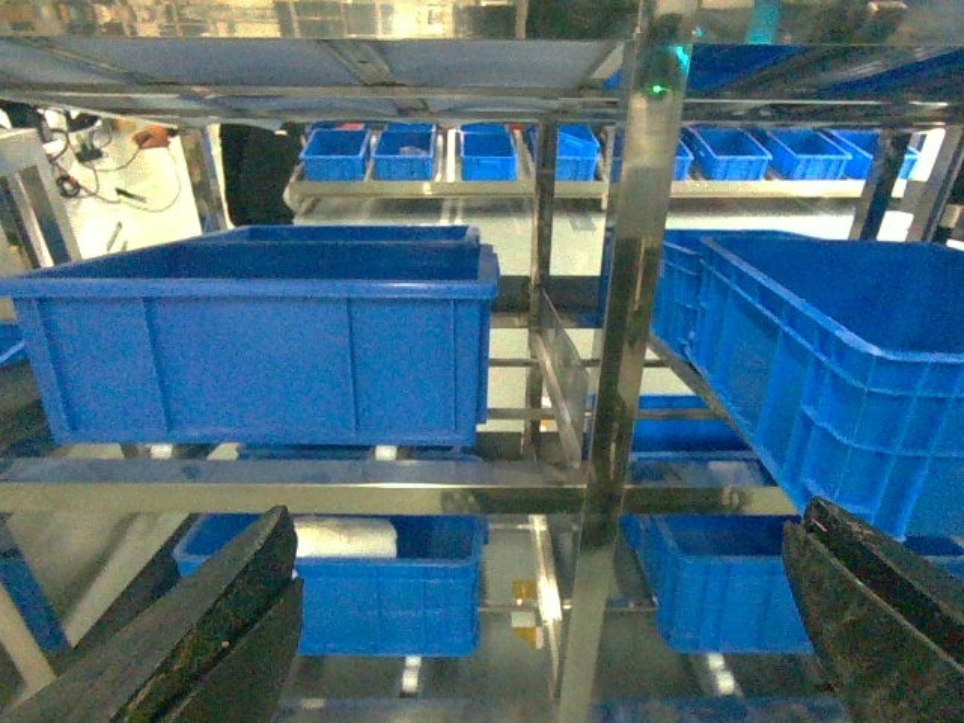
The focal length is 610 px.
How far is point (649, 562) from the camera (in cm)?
97.1
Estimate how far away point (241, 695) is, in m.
0.08
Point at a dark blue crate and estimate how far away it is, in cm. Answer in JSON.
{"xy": [829, 345], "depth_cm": 47.8}
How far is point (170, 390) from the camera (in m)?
0.60
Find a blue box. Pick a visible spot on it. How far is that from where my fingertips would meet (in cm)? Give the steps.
Where the fingertips would meet: at (550, 516), depth ≈ 10.0 cm
Blue box: at (268, 342), depth ≈ 58.3 cm
Ahead = object depth - fingertip depth = 58.3 - 10.0 = 48.3 cm
Right of the fingertips ≈ -22.8 cm
Down from the fingertips ≈ -5.7 cm
Distance = √(ahead² + right² + down²) = √(48.3² + (-22.8)² + (-5.7)²) = 53.7 cm
